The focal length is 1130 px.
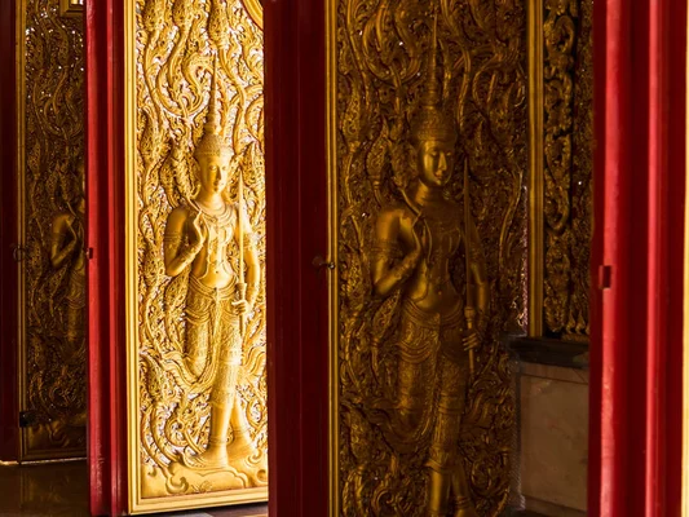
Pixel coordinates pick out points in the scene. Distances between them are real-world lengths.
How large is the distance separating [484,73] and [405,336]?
2.83 feet

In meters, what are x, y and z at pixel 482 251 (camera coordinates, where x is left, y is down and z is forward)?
(-0.41, -0.02, 3.36)

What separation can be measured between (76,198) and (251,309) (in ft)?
5.43

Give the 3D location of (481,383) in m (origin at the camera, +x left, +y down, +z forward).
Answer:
(-0.42, 0.38, 3.43)

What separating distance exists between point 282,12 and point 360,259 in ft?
3.07

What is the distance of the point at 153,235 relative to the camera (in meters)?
5.04

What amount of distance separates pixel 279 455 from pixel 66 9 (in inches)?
135

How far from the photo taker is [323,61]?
380cm

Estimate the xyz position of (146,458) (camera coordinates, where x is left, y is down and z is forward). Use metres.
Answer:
(0.88, 0.89, 5.03)

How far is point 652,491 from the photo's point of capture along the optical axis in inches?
78.3

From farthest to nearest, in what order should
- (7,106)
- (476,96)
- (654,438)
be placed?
1. (7,106)
2. (476,96)
3. (654,438)

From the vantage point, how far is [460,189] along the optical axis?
136 inches

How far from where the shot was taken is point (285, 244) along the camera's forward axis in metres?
3.91

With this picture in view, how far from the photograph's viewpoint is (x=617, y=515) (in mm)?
2023

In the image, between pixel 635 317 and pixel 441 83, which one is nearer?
pixel 635 317

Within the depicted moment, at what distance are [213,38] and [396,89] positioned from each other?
71.8 inches

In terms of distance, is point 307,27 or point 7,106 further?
point 7,106

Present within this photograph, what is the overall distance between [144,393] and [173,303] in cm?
42

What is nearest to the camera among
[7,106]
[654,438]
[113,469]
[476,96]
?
[654,438]

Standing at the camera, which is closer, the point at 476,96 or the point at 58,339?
the point at 476,96

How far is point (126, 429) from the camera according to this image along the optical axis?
4989 mm

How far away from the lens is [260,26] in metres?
5.23

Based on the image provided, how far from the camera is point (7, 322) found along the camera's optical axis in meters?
6.42
